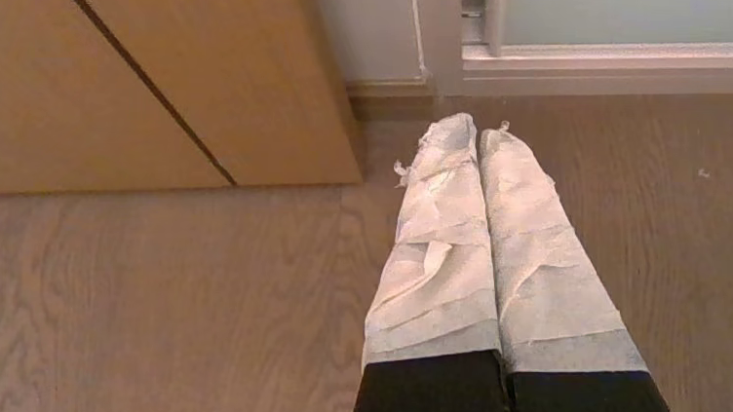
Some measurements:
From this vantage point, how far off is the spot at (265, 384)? 726 mm
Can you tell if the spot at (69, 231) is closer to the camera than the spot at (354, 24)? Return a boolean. False
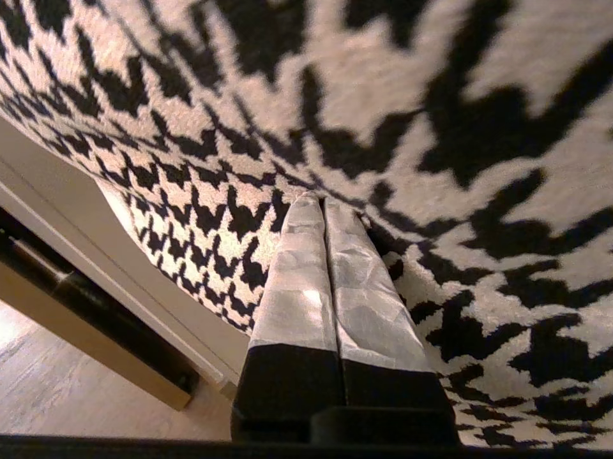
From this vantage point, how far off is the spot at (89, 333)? 702 mm
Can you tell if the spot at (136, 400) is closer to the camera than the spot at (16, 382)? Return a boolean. True
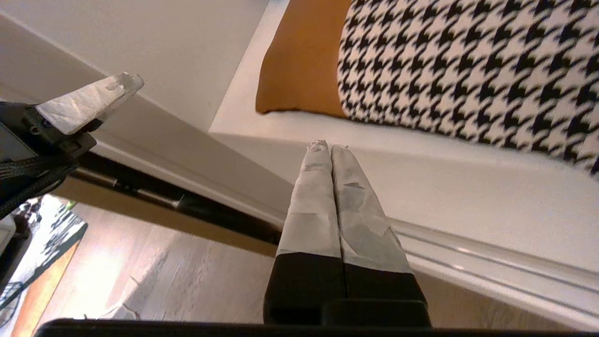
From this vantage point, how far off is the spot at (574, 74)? 198 mm
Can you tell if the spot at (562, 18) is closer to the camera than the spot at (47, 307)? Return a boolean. True
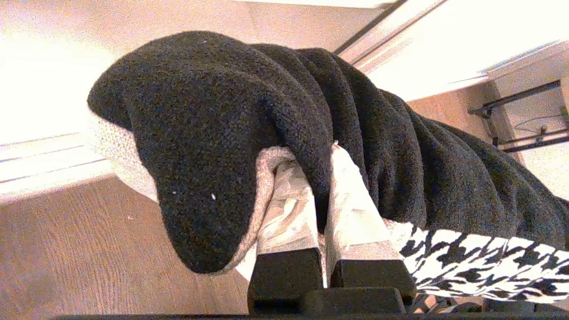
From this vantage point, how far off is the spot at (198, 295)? 764 mm
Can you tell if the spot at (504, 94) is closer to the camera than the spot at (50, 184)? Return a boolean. False
